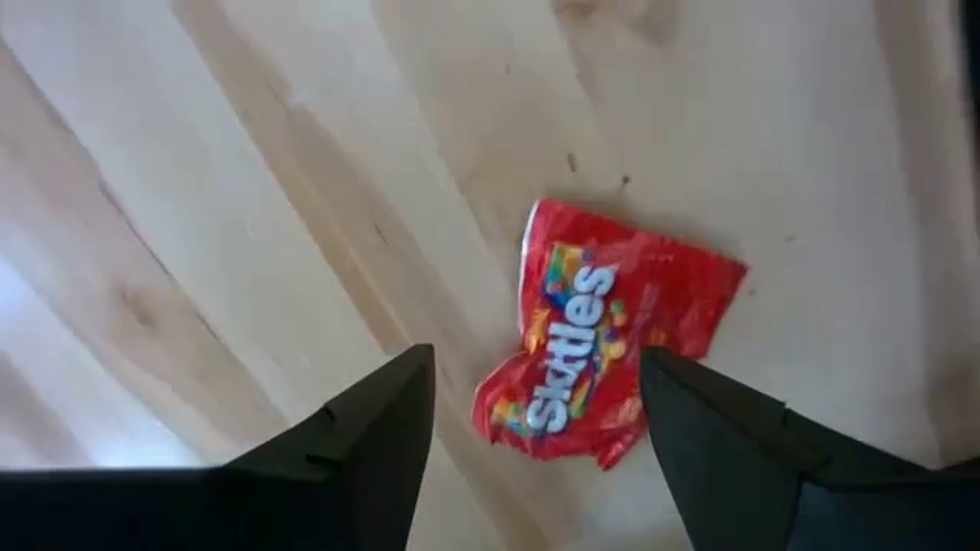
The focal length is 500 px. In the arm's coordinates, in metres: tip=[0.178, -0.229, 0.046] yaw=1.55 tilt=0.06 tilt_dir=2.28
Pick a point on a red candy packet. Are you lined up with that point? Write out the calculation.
Red candy packet: pixel (604, 340)
Spot straight below the gripper: (521, 300)
Gap right in the image ≈ 0.024 m
Gap up in the image ≈ -0.011 m
Image right, in the arm's axes = (cos(yaw), sin(yaw)) = (cos(1.55), sin(1.55)) = (0.021, 1.000)
Image up, in the arm's axes = (-sin(yaw), cos(yaw)) = (-1.000, 0.021)
Move = gap right · image right + gap up · image up = 0.024 · (0.021, 1.000) + (-0.011) · (-1.000, 0.021) = (0.012, 0.024) m
New position = tip + move = (0.178, -0.229) + (0.012, 0.024) = (0.190, -0.205) m
Distance to move = √(0.012² + 0.024²) = 0.027 m
Lined up (within 0.02 m)? 0.027 ≥ 0.02, so no
